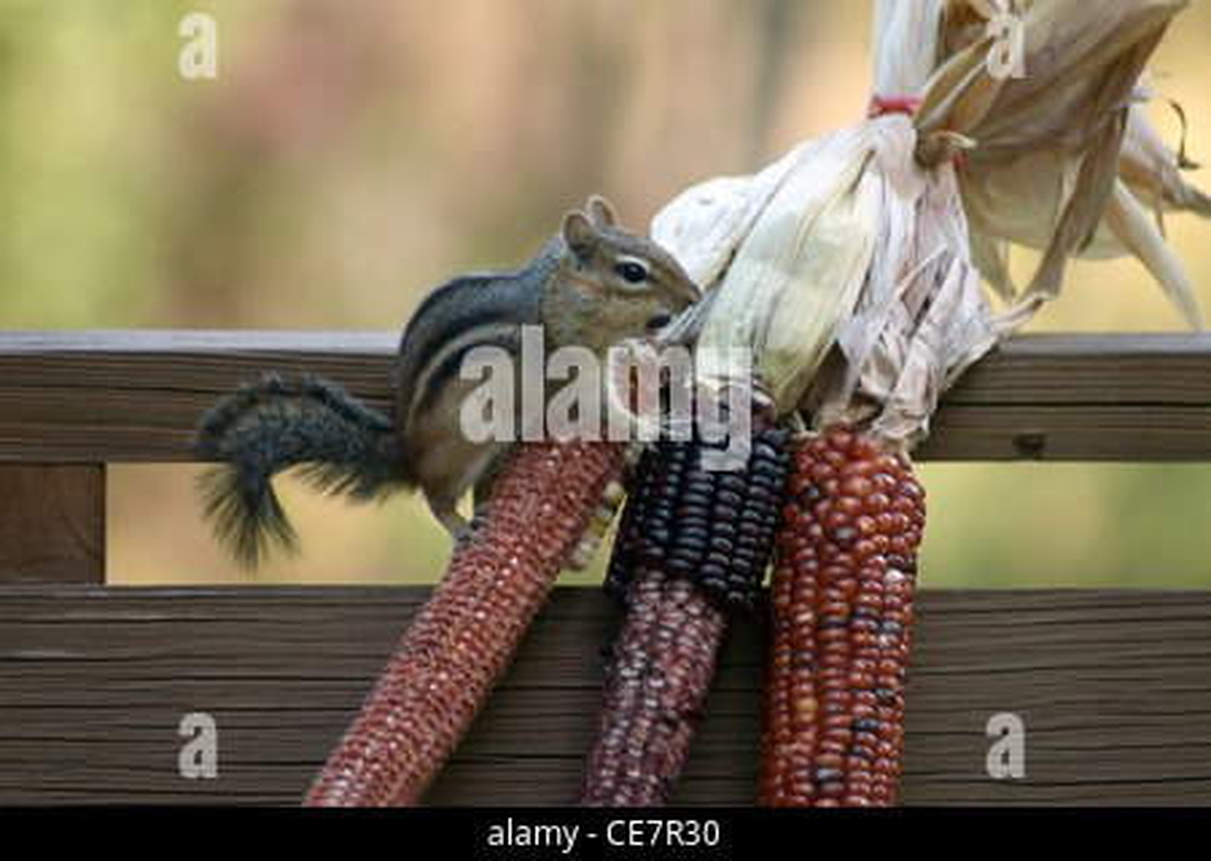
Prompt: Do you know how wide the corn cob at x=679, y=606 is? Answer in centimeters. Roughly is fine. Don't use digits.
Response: Four centimetres

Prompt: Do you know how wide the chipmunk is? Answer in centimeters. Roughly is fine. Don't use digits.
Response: Six centimetres

